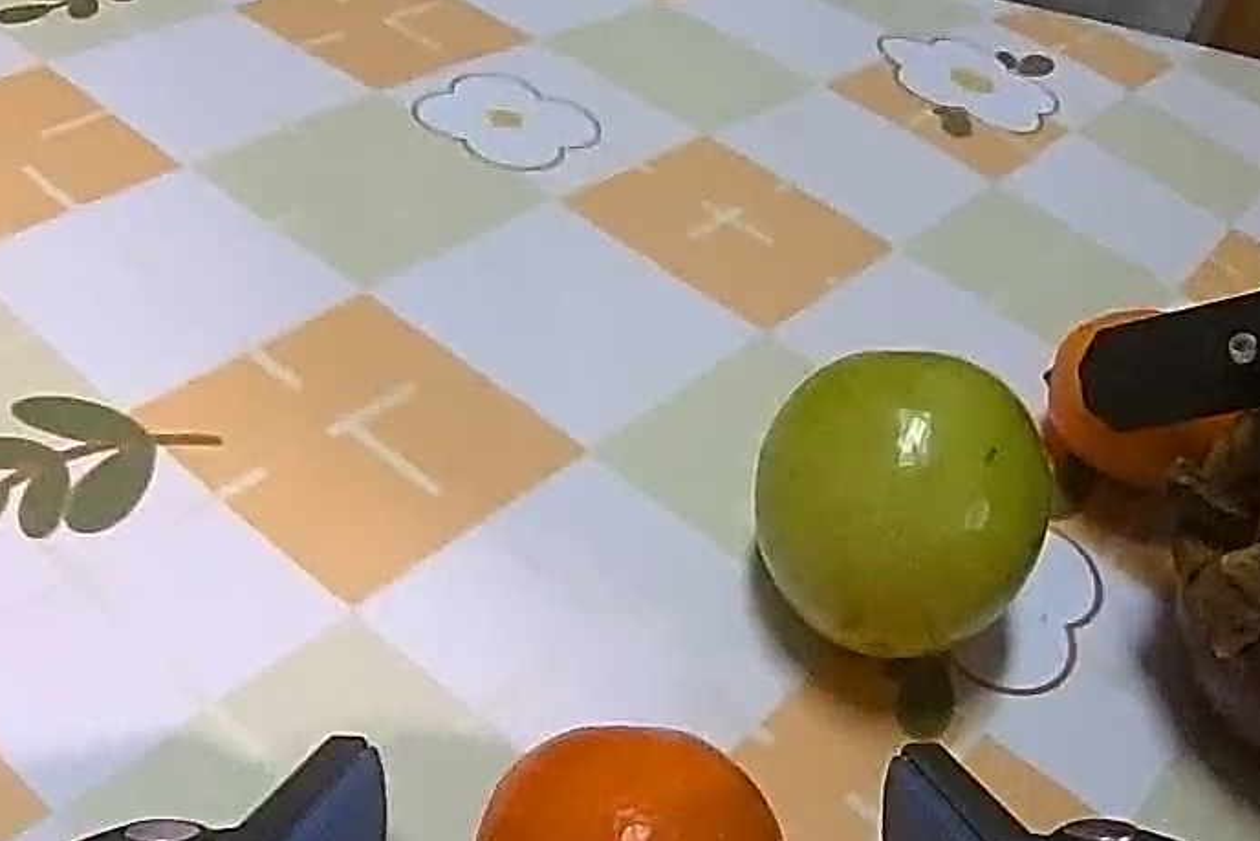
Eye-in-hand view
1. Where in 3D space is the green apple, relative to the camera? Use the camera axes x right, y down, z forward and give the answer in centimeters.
(3.9, 0.7, 19.4)
